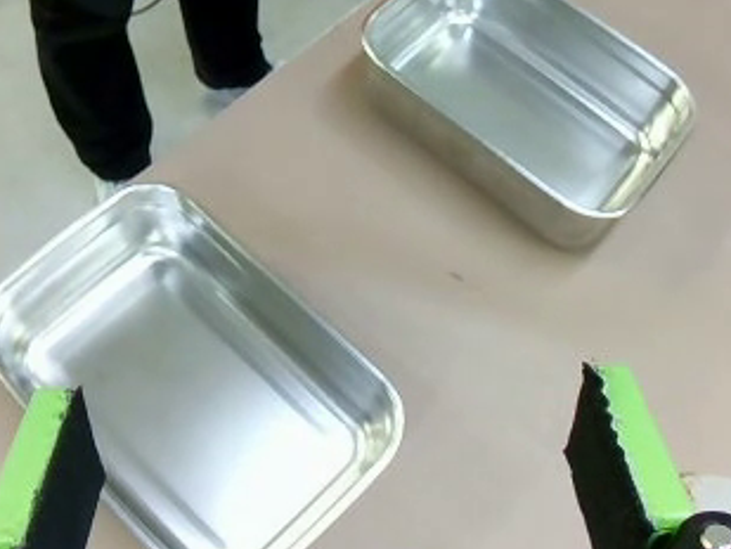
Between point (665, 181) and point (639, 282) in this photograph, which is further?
point (665, 181)

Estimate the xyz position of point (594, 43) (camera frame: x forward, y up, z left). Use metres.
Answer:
(0.512, 0.141, -0.146)

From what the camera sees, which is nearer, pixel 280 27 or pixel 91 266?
pixel 91 266

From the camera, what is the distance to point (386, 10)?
48.6cm

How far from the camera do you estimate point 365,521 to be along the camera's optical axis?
418mm

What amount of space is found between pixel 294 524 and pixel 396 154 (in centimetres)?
22.4

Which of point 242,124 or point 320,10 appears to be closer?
point 242,124

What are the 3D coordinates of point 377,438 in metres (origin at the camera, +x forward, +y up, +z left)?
(0.412, -0.080, -0.007)

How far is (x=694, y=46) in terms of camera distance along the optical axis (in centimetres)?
58.0

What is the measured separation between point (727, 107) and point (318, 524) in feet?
1.305

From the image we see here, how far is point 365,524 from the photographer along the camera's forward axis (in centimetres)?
41.8

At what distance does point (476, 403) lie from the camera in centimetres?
45.1

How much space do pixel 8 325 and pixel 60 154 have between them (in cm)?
118.1

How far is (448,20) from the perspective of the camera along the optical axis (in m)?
0.545

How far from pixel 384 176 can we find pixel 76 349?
201 millimetres

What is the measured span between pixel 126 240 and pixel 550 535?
0.268 meters

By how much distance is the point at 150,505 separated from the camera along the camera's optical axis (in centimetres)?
40.4

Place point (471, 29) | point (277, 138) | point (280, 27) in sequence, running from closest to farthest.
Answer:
point (277, 138), point (471, 29), point (280, 27)

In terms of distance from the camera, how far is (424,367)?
45.6 cm

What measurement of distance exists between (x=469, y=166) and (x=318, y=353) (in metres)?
0.148

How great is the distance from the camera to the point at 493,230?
0.495 meters

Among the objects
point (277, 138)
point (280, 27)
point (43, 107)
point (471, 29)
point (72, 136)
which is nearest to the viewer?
point (277, 138)

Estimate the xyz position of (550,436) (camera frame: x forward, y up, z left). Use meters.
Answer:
(0.449, -0.087, -0.099)
